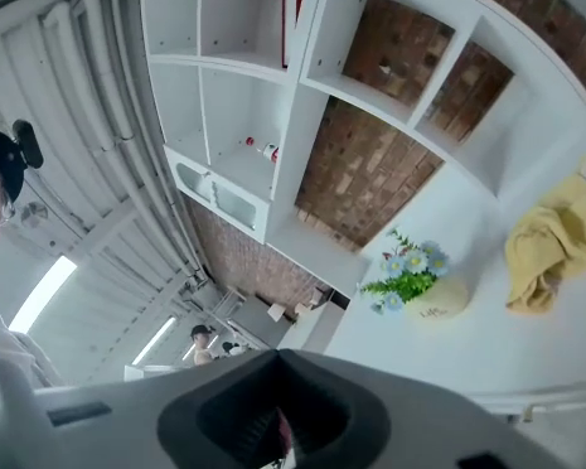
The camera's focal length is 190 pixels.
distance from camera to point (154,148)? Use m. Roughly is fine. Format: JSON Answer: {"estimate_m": 1.3}
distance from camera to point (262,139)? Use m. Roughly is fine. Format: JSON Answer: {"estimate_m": 0.8}
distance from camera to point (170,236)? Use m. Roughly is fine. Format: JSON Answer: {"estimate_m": 2.2}
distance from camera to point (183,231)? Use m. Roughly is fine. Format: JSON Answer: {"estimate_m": 2.2}
